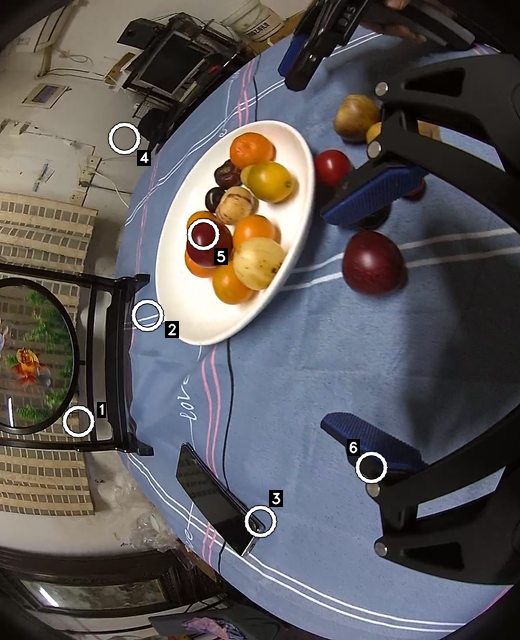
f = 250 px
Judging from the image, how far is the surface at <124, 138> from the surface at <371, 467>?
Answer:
about 66.4 inches
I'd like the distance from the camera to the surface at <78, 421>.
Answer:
about 29.7 inches
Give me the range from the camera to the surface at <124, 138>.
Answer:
about 39.8 inches
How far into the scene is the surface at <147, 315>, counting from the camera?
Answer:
about 16.9 inches
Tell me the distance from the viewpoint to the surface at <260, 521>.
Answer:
about 7.2 inches
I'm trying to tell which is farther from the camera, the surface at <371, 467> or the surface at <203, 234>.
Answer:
the surface at <203, 234>
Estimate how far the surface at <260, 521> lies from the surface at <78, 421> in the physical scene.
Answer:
about 37.3 inches
